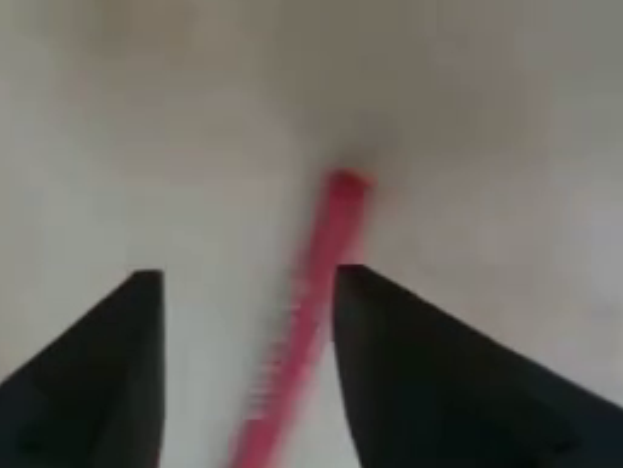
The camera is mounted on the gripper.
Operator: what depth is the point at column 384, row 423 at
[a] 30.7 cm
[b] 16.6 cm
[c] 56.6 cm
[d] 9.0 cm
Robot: d
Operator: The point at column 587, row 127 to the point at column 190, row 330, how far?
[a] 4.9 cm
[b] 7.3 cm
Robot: b
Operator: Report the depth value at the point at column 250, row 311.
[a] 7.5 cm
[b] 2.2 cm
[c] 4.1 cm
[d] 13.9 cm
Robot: d
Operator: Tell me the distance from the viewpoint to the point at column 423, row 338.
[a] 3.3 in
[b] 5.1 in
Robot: a
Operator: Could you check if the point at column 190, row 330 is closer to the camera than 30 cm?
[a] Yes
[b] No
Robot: a
